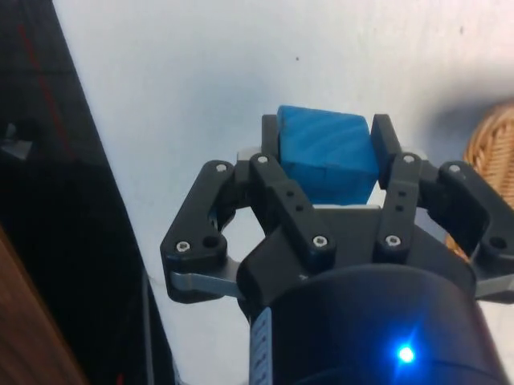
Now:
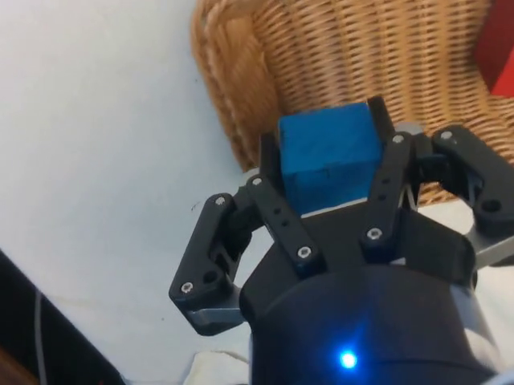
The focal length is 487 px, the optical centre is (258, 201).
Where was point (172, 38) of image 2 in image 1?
[407, 120]
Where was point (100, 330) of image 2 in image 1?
[186, 335]
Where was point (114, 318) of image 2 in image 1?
[206, 328]
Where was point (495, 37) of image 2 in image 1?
out of view
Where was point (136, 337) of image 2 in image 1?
[215, 347]
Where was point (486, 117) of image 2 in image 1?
out of view
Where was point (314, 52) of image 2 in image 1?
out of view
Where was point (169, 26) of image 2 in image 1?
[410, 110]
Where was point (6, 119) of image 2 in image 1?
[219, 149]
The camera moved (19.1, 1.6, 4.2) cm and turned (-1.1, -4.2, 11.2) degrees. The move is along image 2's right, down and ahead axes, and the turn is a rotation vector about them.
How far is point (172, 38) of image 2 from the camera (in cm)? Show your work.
Match in image 1: (407, 120)
Lens distortion: small
Without the rotation = (407, 120) rotated by (1.1, 4.2, -11.2) degrees = (427, 77)
Parallax in x = 427 - 172 = 255 px
Pixels from centre = 427 - 258 = 169 px
Depth = (focal length * move right - pixels from centre * move ahead) / parallax = (487 * 19.1 - 169 * 4.2) / 255 = (9301.7 - 709.8) / 255 = 8591.9 / 255 = 33.7 cm
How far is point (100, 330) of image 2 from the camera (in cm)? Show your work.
Match in image 1: (186, 335)
Lens distortion: small
Without the rotation = (186, 335) rotated by (1.1, 4.2, -11.2) degrees = (248, 332)
Parallax in x = 248 - 100 = 148 px
Pixels from centre = 248 - 258 = -10 px
Depth = (focal length * move right - pixels from centre * move ahead) / parallax = (487 * 19.1 - (-10) * 4.2) / 148 = (9301.7 - (-42)) / 148 = 9343.7 / 148 = 63.1 cm
